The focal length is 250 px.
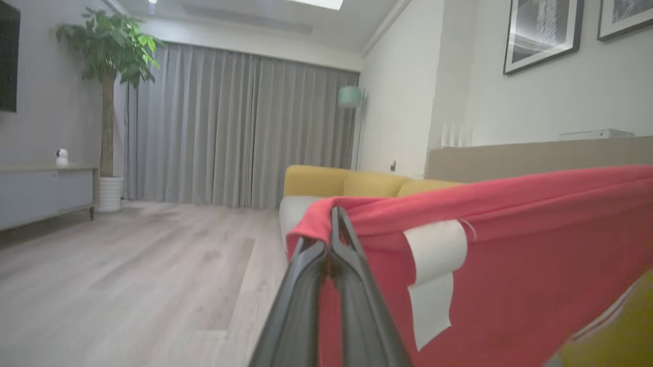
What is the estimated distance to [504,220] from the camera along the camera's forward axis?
5.98 inches

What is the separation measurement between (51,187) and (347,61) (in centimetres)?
332.6

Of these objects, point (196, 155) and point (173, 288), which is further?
point (196, 155)

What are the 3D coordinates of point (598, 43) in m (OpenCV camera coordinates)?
(1.186, -0.667, 1.003)

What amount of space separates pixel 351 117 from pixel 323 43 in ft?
3.379

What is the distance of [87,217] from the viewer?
219.8 centimetres

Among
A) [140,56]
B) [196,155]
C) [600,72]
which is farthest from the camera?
[196,155]

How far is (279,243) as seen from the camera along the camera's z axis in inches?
82.34

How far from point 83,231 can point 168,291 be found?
1277 millimetres

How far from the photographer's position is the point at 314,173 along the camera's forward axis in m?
2.724

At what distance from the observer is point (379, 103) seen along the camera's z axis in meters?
2.721

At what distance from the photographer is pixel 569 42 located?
1107 millimetres

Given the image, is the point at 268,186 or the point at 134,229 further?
the point at 268,186

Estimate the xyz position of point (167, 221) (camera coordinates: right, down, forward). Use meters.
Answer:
(-1.513, 0.250, 2.346)

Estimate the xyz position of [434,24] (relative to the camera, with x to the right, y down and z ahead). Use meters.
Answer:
(0.783, -1.244, 1.769)

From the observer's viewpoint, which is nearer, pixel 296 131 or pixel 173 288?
pixel 173 288

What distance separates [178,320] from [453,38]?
2312mm

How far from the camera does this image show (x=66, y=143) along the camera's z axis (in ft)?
6.911

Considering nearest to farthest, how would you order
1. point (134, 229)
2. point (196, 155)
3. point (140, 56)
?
point (134, 229) → point (140, 56) → point (196, 155)

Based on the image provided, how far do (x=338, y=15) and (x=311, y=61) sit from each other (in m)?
0.733

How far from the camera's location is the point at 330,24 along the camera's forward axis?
284.6 centimetres

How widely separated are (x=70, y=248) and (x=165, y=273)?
0.773m

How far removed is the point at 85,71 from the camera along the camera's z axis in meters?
2.199
